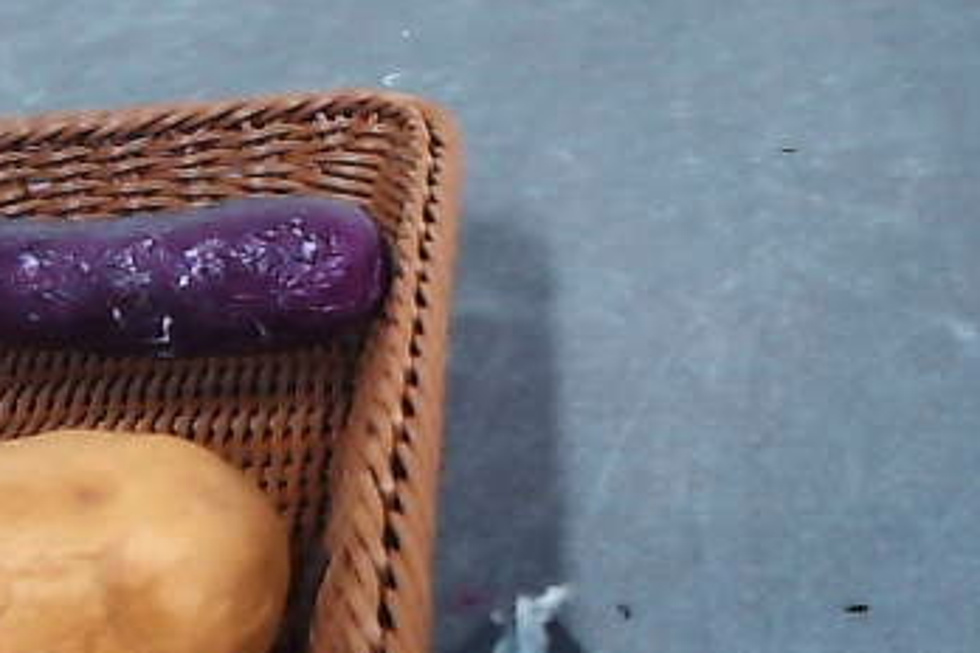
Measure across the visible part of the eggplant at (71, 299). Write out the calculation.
Physical span ~ 3.2 cm
Endpoints: (68, 220), (74, 347)
Span in the image = sqrt((74 - 68)**2 + (347 - 220)**2) = 127 px
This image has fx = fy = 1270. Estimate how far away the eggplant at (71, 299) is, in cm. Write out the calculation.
Distance from the camera = focal length * physical span / span in the image = 1270 * 3.2 / 127 = 32.0 cm
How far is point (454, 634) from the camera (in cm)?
29.1
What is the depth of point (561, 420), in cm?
35.4
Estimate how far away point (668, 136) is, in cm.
49.2
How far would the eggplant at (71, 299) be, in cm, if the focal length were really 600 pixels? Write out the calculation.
Distance from the camera = focal length * physical span / span in the image = 600 * 3.2 / 127 = 15.1 cm
